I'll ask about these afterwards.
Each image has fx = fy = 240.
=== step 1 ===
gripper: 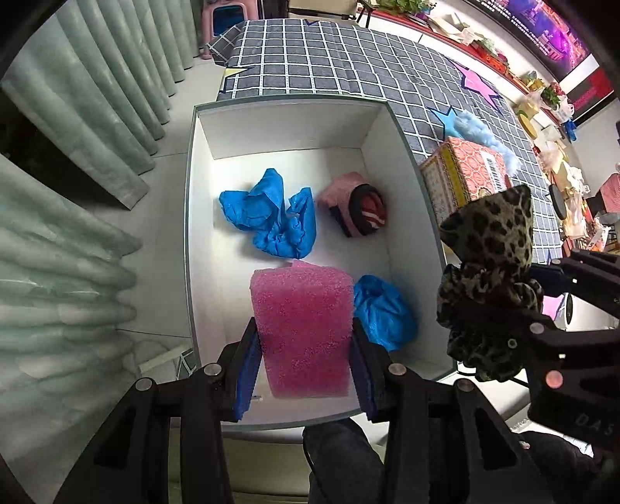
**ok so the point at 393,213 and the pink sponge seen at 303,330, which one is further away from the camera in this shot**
the point at 393,213

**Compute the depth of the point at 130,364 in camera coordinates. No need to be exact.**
69 centimetres

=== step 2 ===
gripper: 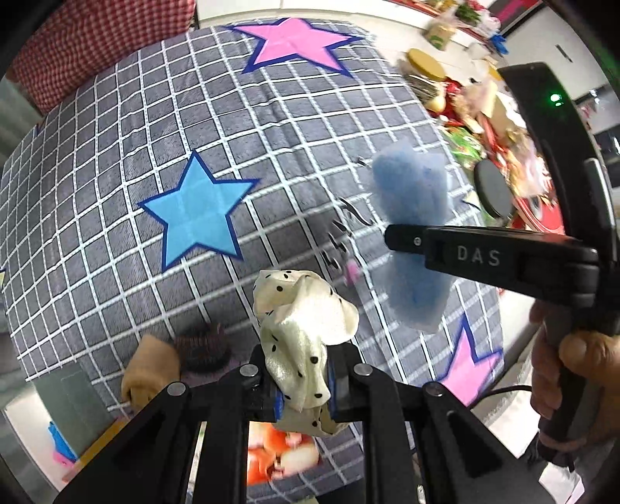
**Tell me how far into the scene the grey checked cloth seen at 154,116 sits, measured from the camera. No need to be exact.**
21 centimetres

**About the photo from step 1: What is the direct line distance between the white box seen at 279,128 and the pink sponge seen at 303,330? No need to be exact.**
23 centimetres

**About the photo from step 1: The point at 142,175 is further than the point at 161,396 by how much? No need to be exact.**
75 centimetres

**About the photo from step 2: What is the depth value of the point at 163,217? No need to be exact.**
21 centimetres

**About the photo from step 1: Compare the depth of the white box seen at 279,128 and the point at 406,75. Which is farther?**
the point at 406,75

